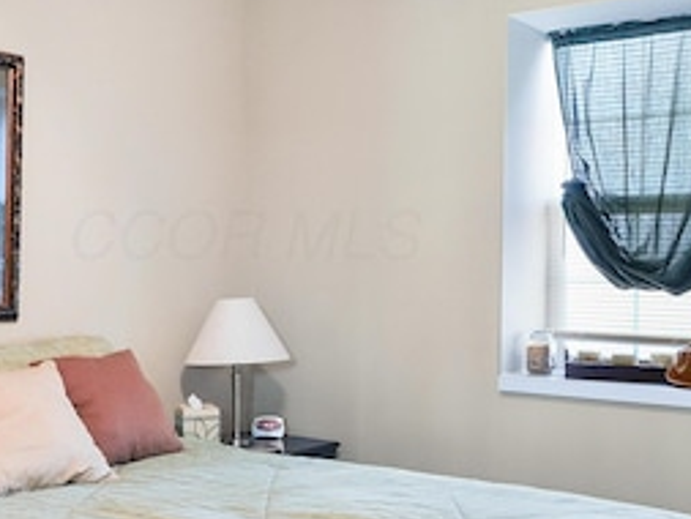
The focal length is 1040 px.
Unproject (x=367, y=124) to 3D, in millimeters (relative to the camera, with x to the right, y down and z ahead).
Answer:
(79, -530, 4097)

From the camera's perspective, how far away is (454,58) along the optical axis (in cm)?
389

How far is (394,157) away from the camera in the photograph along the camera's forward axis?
4036 millimetres

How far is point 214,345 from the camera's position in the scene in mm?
3849

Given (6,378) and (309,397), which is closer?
(6,378)

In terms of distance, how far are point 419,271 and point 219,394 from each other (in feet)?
3.26

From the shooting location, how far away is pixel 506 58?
3.80m

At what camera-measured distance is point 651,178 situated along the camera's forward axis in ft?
12.8

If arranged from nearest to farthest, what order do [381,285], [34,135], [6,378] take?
1. [6,378]
2. [34,135]
3. [381,285]

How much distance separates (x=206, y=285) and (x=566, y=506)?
2035 mm

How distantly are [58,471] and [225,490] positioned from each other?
1.45 feet

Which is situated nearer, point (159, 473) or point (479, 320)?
point (159, 473)

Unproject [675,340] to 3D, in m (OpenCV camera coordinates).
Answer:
(1.18, 0.29, 3.92)

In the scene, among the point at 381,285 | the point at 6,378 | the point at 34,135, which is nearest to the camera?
the point at 6,378

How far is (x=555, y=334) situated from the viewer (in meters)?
4.12

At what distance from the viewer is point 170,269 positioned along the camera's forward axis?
4048 millimetres

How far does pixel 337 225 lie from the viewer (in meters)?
4.18

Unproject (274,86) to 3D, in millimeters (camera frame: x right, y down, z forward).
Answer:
(-302, -726, 4341)

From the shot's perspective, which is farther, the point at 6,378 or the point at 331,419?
the point at 331,419

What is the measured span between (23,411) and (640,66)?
8.28 feet

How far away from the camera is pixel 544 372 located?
12.7ft

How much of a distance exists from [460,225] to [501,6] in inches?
31.4

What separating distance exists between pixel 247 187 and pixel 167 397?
0.96 metres
